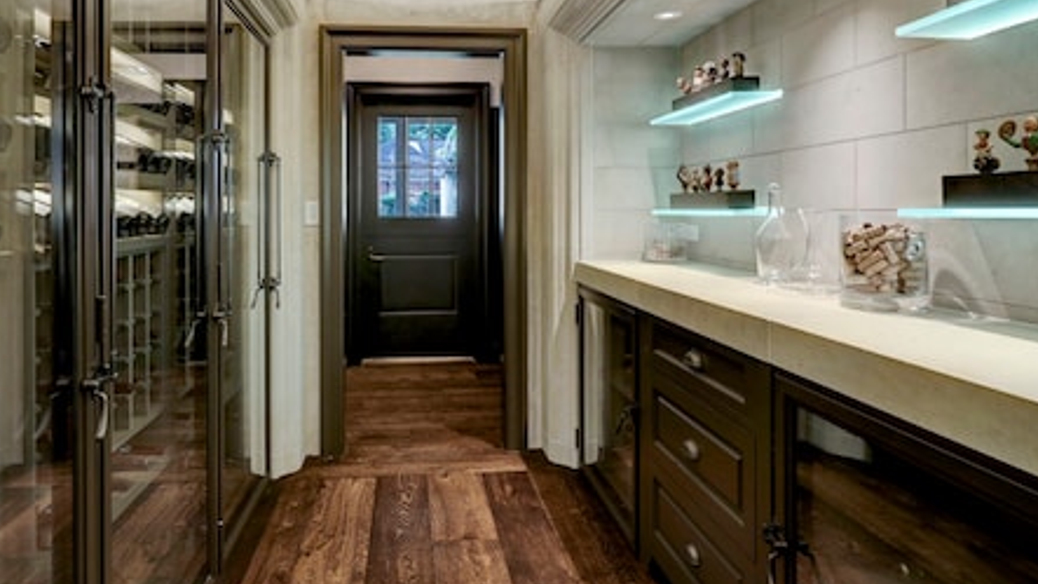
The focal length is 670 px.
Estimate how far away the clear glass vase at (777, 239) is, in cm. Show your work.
Edges: (778, 184), (769, 282)
True size: about 30.6 cm
Size in pixels = sqrt((778 - 769)^2 + (282 - 184)^2) = 98 px
Depth = focal length * true size / size in pixels = 670 * 30.6 / 98 = 209.2 cm
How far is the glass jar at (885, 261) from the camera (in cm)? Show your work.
Edges: (885, 221), (885, 311)
True size: about 21.1 cm
Size in pixels = 311 - 221 = 90 px
Depth = focal length * true size / size in pixels = 670 * 21.1 / 90 = 157.1 cm
